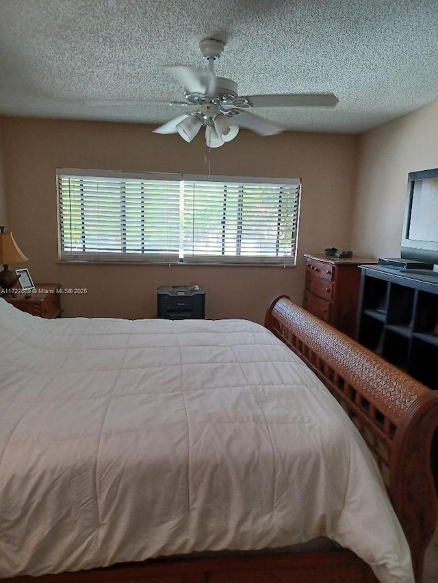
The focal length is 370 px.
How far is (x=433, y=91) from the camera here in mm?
2605

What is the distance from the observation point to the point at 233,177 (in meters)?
3.88

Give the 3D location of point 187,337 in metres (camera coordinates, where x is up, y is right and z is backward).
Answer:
(-0.28, -0.19, -2.23)

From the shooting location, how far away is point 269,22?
1.80 m

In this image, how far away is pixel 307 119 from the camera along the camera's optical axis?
338cm

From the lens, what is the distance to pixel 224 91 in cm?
176

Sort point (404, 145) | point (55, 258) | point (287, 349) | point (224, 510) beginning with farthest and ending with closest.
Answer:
point (55, 258), point (404, 145), point (287, 349), point (224, 510)

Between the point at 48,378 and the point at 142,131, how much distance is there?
2873mm

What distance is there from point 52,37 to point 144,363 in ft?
5.97

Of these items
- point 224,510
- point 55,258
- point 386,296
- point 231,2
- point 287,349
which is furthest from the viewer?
point 55,258

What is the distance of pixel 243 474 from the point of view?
1.18 m

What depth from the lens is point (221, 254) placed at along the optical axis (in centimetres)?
404

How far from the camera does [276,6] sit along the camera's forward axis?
1.68m

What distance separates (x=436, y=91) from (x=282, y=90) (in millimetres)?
1090

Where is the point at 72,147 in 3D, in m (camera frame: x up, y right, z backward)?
(1.43, -1.47, -3.65)

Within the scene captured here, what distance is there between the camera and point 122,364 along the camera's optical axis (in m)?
1.81

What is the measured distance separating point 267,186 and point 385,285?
1740 millimetres

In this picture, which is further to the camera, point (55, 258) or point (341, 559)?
point (55, 258)

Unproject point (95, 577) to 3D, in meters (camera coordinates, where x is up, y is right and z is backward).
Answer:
(-0.92, -0.40, -1.18)

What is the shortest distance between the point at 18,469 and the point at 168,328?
1.36 meters

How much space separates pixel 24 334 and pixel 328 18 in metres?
2.28

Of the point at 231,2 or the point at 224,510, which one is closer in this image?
the point at 224,510

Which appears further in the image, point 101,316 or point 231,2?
point 101,316
